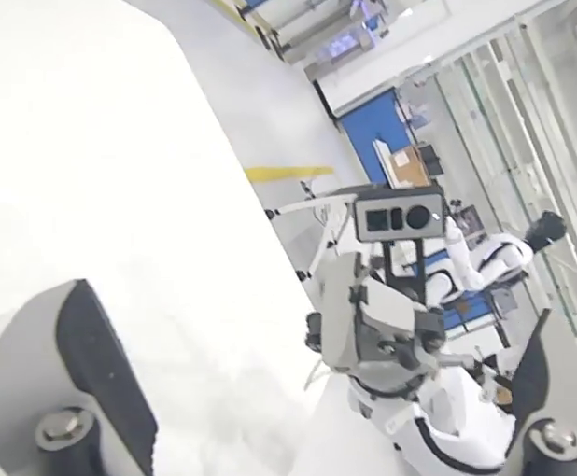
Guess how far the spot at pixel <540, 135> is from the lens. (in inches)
Approx. 216.5 inches

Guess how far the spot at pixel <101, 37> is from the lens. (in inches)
Approx. 21.3 inches

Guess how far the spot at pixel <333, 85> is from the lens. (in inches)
Approx. 208.9 inches

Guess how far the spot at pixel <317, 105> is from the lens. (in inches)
Approx. 238.5 inches

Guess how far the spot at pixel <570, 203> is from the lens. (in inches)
Approx. 215.3 inches

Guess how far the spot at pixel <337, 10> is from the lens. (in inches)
Approx. 203.1 inches

